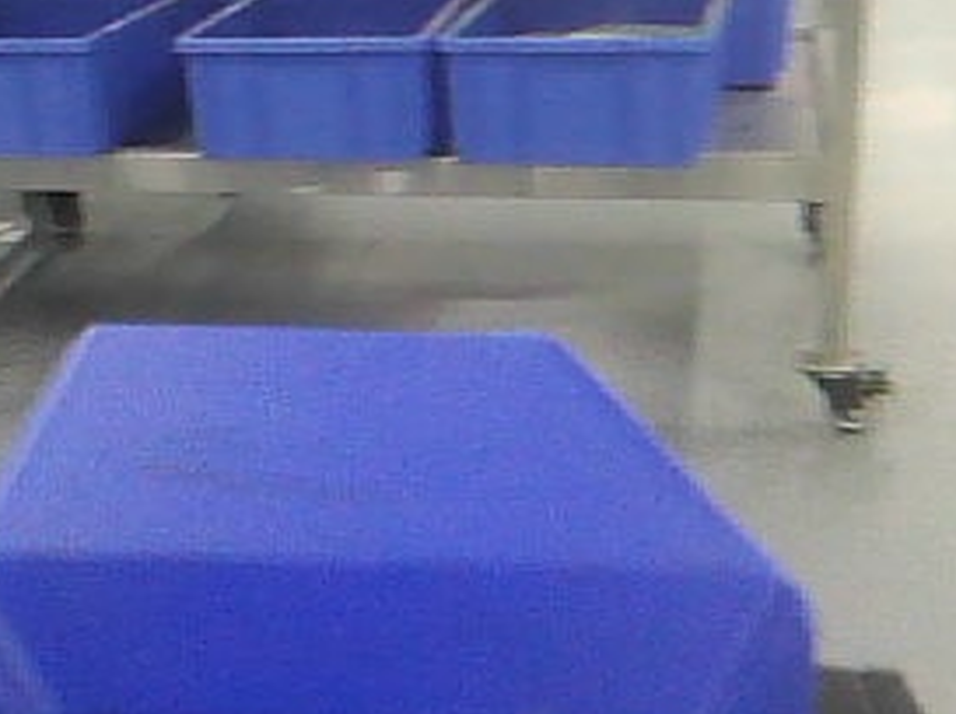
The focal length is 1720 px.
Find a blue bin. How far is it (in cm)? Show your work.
Pixel: (302, 71)
Edges: (187, 75), (435, 75)
Apparent size = 435 − 187 = 248 px
True size ≈ 33.3 cm
Distance from the camera = focal length × true size ÷ apparent size = 1720 × 33.3 ÷ 248 = 231.0 cm
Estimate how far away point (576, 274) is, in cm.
286.4
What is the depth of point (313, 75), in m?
2.256
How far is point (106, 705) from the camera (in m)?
0.076
